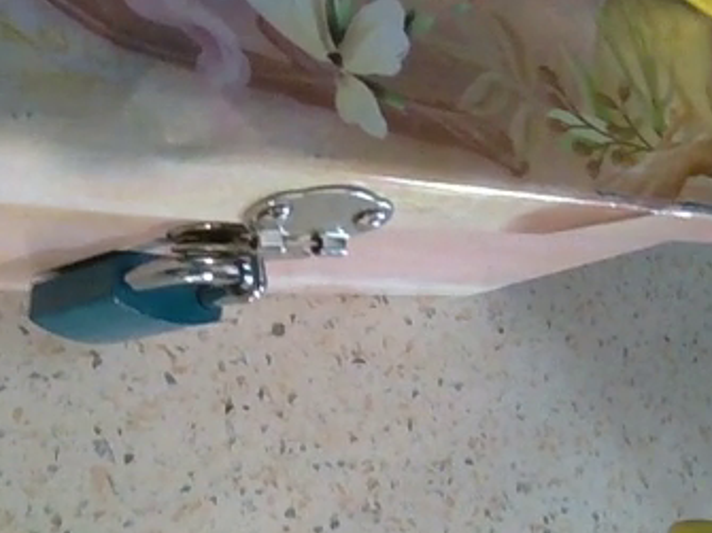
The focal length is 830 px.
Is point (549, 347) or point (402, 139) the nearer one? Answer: point (402, 139)
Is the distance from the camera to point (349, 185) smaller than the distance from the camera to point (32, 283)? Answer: Yes
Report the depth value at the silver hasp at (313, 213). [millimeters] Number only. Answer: 111
